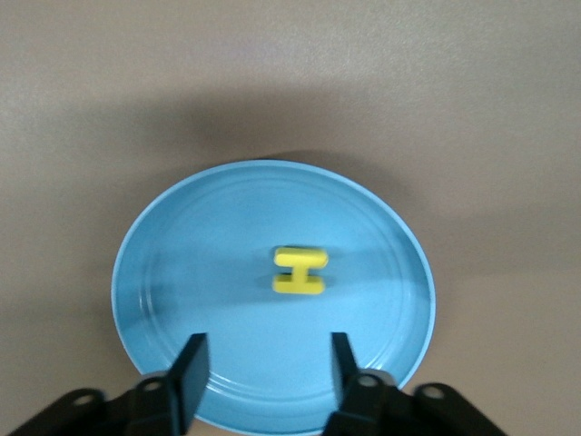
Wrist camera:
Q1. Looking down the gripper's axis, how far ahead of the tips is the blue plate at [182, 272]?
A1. Approximately 6.9 cm

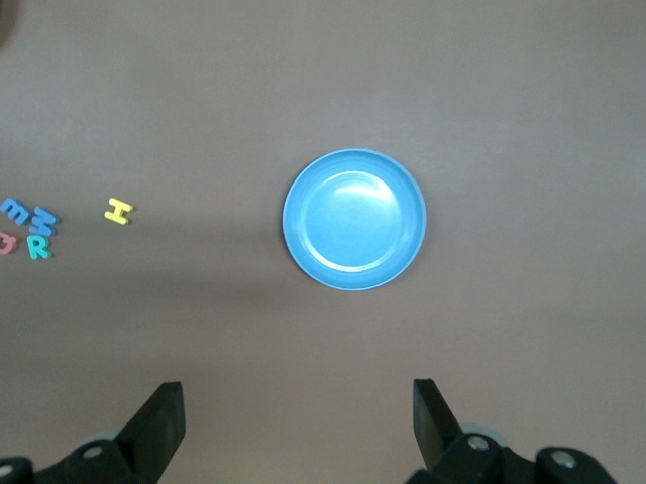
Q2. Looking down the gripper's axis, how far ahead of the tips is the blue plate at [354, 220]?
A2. Approximately 40.4 cm

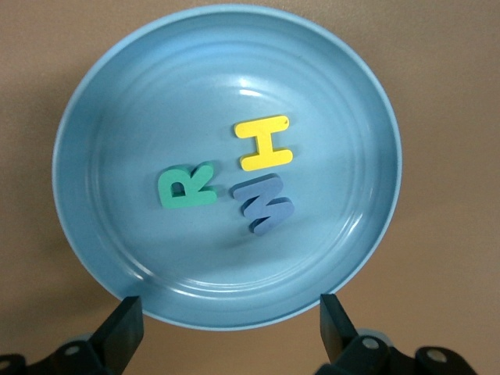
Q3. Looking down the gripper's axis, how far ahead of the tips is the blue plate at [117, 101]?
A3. Approximately 0.8 cm

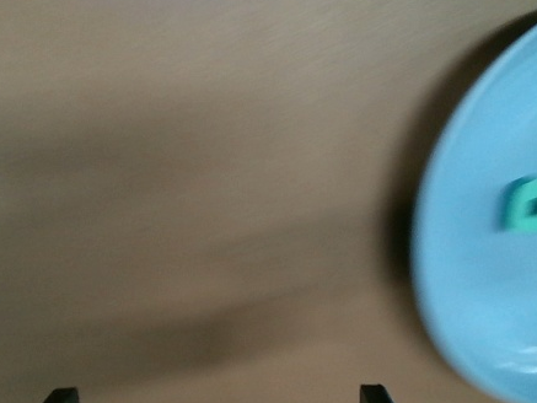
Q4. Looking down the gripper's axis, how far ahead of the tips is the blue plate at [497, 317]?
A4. Approximately 7.1 cm

